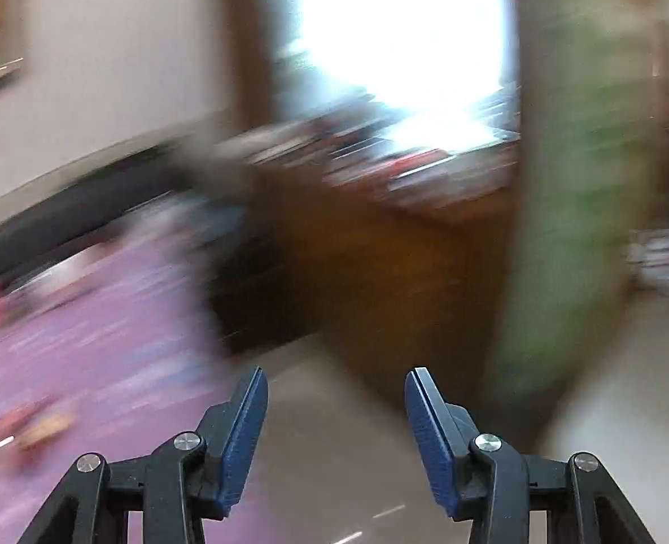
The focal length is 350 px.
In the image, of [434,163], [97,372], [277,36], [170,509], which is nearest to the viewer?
[170,509]

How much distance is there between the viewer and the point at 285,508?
300 mm

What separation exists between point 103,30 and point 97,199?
0.959 meters

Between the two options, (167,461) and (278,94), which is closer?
(167,461)

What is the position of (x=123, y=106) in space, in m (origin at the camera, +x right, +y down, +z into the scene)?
(-1.135, -0.903, 1.460)

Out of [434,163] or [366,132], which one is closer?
[434,163]

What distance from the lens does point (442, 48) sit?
114.9cm

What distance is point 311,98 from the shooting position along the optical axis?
1460 millimetres

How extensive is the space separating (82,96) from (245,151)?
1.057m

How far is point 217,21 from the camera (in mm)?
1338

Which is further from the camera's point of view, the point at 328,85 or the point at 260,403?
the point at 328,85

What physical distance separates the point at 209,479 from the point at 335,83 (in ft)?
5.343

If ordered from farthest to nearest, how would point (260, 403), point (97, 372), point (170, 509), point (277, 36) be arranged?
point (277, 36) → point (97, 372) → point (260, 403) → point (170, 509)

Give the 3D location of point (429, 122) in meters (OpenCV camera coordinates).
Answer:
(0.313, -0.499, 1.046)

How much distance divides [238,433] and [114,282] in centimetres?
77.0

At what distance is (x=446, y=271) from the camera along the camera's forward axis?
24.29 inches

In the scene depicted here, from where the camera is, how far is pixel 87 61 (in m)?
1.223

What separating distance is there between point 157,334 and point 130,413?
6.26 inches

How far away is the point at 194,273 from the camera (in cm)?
67.9

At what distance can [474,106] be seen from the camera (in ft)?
3.425

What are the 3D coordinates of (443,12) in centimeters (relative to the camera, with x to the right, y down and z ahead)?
(44.1, -106.7, 107.1)

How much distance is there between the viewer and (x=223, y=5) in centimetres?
129.0

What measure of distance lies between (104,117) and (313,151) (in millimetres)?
1289
